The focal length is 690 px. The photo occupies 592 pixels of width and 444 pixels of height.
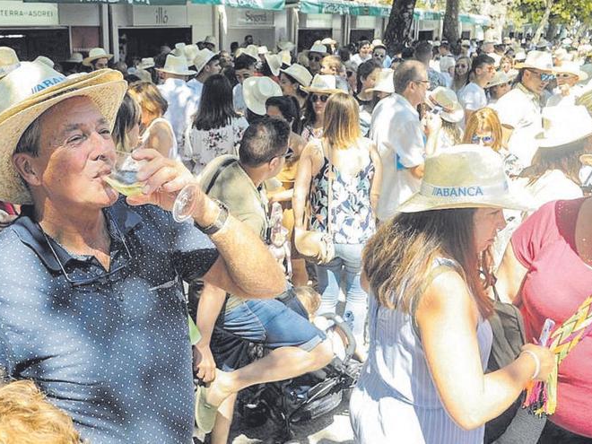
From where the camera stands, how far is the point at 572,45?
118 feet

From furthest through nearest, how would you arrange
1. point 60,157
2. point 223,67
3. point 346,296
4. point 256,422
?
point 223,67, point 346,296, point 256,422, point 60,157

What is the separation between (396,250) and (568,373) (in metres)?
0.86

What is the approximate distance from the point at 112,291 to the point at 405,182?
3430mm

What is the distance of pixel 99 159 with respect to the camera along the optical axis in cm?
178

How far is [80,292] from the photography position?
69.0 inches

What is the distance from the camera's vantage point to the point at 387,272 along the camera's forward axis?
2.15 m

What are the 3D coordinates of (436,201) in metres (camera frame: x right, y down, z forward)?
(0.43, -0.06, 2.12)

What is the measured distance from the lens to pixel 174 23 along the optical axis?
742 inches

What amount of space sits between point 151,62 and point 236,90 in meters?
4.74

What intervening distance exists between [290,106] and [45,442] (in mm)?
5078

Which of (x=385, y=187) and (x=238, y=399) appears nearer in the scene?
(x=238, y=399)

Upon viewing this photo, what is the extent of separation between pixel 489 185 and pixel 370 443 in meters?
0.93

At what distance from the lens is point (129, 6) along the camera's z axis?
17062 mm

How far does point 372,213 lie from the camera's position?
461 centimetres

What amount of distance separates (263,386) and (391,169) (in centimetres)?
194

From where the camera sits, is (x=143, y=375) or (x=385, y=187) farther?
(x=385, y=187)

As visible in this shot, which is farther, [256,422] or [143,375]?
[256,422]

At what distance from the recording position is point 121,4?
16.8 metres

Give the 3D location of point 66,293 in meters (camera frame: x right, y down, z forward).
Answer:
(-0.57, 0.18, 1.74)

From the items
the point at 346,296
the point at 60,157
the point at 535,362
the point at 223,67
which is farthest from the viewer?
the point at 223,67

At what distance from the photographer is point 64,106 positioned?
180 cm

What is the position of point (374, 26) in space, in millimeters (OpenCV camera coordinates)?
(3674, -9146, 32367)
